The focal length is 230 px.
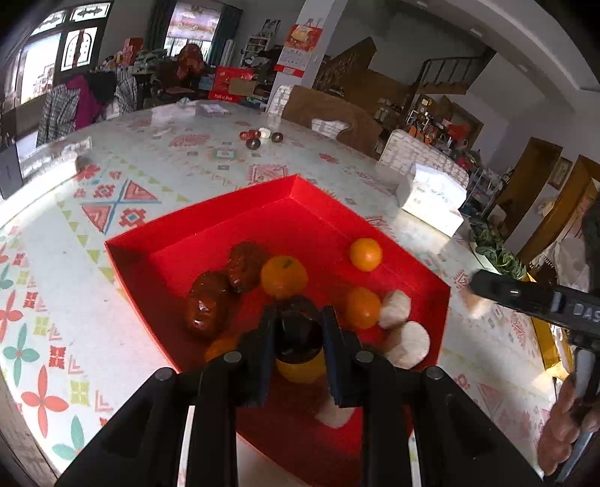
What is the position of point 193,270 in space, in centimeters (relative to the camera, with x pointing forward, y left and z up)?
(17.1, 8.5, -1.4)

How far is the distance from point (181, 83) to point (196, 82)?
0.245 metres

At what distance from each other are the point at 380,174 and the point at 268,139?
0.287 m

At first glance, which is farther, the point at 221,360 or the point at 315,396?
the point at 315,396

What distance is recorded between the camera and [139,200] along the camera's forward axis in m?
0.209

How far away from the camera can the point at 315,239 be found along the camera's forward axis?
250 millimetres

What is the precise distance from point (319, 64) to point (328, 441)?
9.770 feet

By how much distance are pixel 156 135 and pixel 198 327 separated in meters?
0.414

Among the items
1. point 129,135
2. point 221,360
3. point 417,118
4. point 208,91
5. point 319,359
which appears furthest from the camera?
point 208,91

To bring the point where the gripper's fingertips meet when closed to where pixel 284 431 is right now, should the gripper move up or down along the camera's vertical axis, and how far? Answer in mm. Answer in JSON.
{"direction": "down", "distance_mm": 72}

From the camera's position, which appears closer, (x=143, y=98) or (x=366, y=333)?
(x=366, y=333)

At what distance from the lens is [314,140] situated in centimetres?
57.1

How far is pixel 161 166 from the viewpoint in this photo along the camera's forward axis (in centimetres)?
27.0

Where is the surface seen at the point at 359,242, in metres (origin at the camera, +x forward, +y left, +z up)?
(0.226, -0.061, 0.010)

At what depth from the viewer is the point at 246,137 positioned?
41.1 centimetres

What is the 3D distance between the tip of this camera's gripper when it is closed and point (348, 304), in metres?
0.057

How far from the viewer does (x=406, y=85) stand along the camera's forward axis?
2926 millimetres

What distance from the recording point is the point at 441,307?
0.197 meters

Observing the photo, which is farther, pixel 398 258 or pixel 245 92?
pixel 245 92

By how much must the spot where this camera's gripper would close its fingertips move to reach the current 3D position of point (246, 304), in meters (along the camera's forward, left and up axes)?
(0.035, 0.038, -0.004)

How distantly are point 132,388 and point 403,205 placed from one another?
1.510ft

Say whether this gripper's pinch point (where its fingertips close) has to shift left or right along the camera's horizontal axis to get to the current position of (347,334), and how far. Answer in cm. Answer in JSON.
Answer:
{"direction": "right", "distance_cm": 2.1}

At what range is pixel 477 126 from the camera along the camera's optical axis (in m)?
3.002

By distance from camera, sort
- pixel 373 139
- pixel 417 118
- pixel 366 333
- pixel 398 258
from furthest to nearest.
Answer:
pixel 417 118 → pixel 373 139 → pixel 398 258 → pixel 366 333

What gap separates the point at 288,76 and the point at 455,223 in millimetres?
2471

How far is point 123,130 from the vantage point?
0.331 meters

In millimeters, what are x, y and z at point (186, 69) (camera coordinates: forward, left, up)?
(2170, 1564, 2548)
